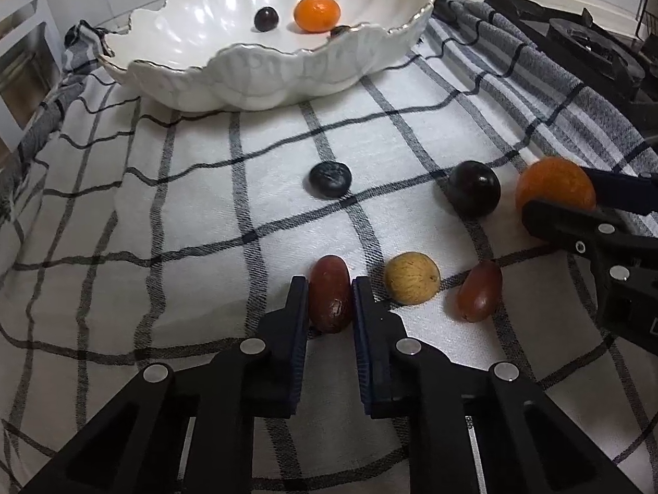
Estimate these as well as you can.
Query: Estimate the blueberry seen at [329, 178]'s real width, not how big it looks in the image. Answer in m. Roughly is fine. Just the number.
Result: 0.02
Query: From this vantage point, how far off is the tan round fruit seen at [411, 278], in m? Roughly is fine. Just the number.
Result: 0.12
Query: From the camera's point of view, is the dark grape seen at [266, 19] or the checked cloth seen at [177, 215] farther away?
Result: dark grape
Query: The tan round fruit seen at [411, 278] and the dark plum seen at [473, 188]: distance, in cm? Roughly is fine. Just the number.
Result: 6
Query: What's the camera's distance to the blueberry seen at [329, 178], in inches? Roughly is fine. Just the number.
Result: 6
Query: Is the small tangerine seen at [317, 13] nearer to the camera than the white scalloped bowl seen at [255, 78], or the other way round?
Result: white scalloped bowl
